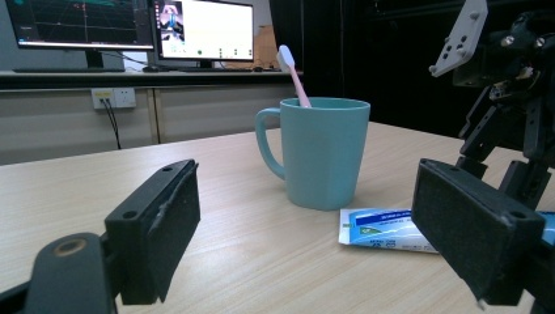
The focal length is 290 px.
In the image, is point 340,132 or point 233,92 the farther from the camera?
point 233,92

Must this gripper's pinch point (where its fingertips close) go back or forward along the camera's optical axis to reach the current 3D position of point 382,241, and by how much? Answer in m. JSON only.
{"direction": "forward", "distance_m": 0.100}

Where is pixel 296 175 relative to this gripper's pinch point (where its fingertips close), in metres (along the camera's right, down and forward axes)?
(0.009, 0.011, 0.163)

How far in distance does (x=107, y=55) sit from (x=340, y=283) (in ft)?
5.970

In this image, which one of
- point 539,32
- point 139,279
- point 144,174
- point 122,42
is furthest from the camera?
point 122,42

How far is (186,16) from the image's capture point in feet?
5.258

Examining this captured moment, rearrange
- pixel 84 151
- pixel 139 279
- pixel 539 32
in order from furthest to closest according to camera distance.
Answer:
pixel 84 151
pixel 539 32
pixel 139 279

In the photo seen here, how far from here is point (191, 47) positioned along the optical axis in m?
1.668

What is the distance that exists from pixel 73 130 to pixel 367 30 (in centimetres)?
148.9

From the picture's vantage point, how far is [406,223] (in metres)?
0.220

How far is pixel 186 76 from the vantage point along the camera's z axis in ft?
3.878

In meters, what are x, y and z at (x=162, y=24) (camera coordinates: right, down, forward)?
(-0.638, -0.740, 1.570)

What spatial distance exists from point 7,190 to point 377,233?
1.287 feet

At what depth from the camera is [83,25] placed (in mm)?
1403

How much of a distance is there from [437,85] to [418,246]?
4.019ft

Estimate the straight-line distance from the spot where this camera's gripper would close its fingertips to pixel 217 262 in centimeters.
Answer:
12.7

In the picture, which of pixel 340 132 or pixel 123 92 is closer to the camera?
pixel 340 132

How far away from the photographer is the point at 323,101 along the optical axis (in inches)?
12.51

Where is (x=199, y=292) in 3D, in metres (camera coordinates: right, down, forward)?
(-0.049, 0.085, 0.178)

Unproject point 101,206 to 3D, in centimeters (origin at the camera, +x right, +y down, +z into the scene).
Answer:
(-17.7, 4.9, 28.3)

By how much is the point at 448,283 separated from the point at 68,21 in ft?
5.899

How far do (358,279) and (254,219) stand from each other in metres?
0.108

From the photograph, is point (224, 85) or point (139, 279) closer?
point (139, 279)

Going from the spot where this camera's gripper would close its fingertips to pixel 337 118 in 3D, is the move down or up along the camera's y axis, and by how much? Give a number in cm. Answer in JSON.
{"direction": "up", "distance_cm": 4.0}

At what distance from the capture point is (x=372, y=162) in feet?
1.376

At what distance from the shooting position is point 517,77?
8.43 inches

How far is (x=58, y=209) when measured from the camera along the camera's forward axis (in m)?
0.275
